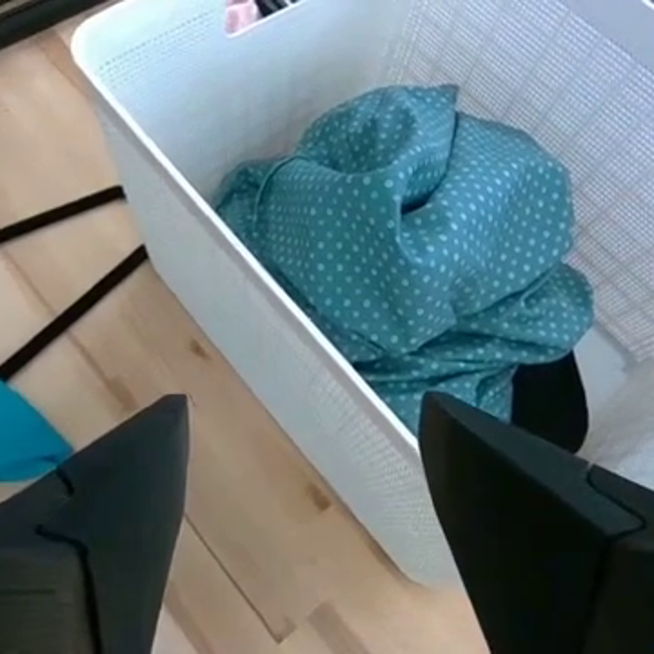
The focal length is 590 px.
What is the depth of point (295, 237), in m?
0.333
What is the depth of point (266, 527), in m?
0.411
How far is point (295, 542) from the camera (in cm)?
40.8
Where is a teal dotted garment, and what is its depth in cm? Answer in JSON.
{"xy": [404, 224], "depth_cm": 29.7}
